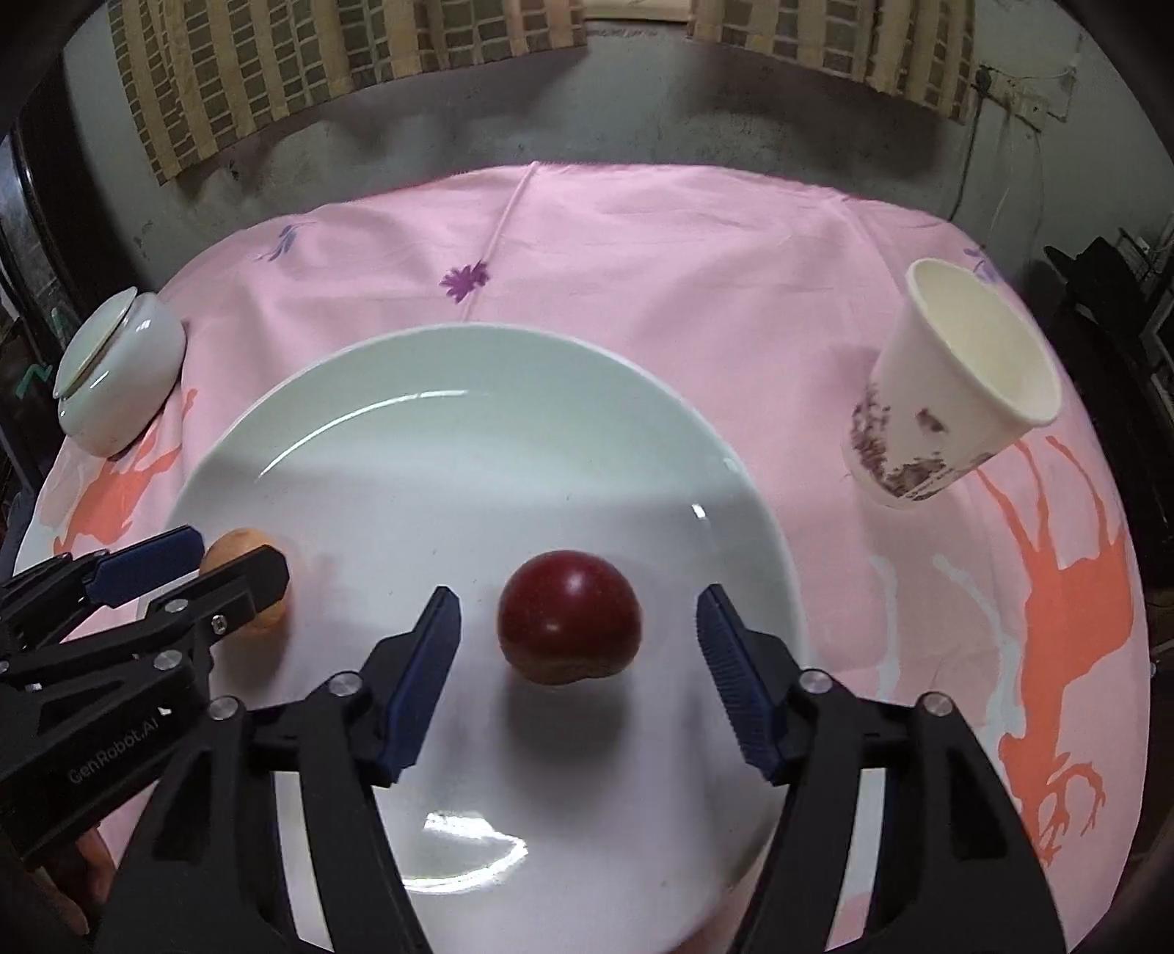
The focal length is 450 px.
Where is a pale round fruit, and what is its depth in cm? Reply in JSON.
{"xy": [238, 541], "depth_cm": 13.6}
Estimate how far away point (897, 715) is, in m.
0.062
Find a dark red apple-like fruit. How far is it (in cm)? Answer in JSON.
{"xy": [569, 610], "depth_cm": 11.4}
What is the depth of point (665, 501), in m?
0.154
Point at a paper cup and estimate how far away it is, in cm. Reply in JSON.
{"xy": [963, 376], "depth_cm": 9.2}
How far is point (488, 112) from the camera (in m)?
0.583
